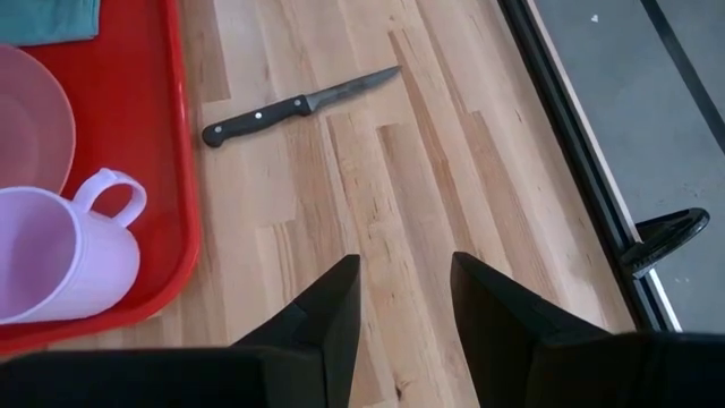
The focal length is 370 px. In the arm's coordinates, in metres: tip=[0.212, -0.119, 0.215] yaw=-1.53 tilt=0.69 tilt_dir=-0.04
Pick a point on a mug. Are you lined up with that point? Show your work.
Mug: pixel (43, 266)
Spot straight below the gripper: (364, 311)
Offset right in the picture ≈ -0.253 m
Offset up in the picture ≈ 0.030 m
Picture right, in the arm's axes = (cos(yaw), sin(yaw)) = (cos(-1.53), sin(-1.53)) = (0.041, -0.999)
Picture up, in the arm's axes = (-sin(yaw), cos(yaw)) = (0.999, 0.041)
Move = offset right * picture right + offset up * picture up = -0.253 * (0.041, -0.999) + 0.030 * (0.999, 0.041) = (0.020, 0.254) m
Target = tip + move = (0.212, -0.119) + (0.020, 0.254) = (0.232, 0.135) m
Distance to move = sqrt(0.020^2 + 0.254^2) = 0.255 m
Lined up (within 0.02 m)? 0.255 >= 0.02, so no
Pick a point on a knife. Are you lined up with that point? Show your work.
Knife: pixel (300, 105)
Spot straight below the gripper: (364, 311)
Offset right in the picture ≈ -0.065 m
Offset up in the picture ≈ 0.193 m
Picture right, in the arm's axes = (cos(yaw), sin(yaw)) = (cos(-1.53), sin(-1.53)) = (0.041, -0.999)
Picture up, in the arm's axes = (-sin(yaw), cos(yaw)) = (0.999, 0.041)
Move = offset right * picture right + offset up * picture up = -0.065 * (0.041, -0.999) + 0.193 * (0.999, 0.041) = (0.190, 0.073) m
Target = tip + move = (0.212, -0.119) + (0.190, 0.073) = (0.402, -0.046) m
Distance to move = sqrt(0.190^2 + 0.073^2) = 0.204 m
Lined up (within 0.02 m)? 0.204 >= 0.02, so no
